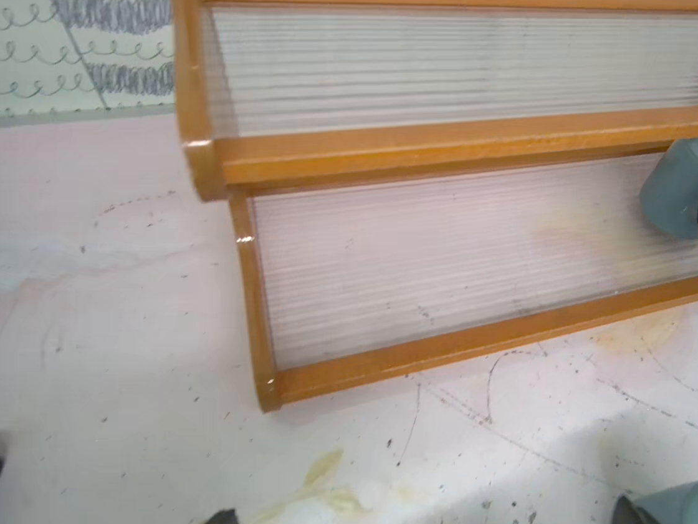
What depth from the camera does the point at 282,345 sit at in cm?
30.8

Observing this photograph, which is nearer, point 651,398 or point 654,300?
point 651,398

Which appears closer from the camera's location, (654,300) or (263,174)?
(263,174)

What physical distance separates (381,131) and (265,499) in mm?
206

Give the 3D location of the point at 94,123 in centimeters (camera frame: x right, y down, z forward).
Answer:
(-21.7, -11.1, 43.1)

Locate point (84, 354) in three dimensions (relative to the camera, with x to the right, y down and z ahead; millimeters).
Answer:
(-167, 58, 308)

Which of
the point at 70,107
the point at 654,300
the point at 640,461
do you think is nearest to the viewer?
the point at 640,461

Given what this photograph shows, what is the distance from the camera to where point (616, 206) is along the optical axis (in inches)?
15.34

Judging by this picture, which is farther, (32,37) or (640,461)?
(32,37)

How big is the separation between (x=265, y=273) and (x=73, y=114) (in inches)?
10.18

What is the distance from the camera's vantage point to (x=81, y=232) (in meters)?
0.364

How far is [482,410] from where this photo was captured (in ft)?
0.918

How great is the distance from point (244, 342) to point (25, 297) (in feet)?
0.485

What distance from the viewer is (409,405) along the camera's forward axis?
0.283m

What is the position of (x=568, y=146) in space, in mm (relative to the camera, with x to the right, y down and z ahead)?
(114, -56, 206)

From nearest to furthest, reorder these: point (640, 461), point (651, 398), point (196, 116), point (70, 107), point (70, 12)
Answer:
point (196, 116), point (640, 461), point (651, 398), point (70, 12), point (70, 107)

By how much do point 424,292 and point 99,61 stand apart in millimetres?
347

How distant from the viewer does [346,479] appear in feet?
0.847

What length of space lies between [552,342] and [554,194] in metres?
0.157

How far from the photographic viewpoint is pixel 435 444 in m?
0.268

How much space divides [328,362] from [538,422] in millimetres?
155

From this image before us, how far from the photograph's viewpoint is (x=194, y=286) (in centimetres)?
33.8

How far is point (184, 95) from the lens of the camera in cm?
18.4
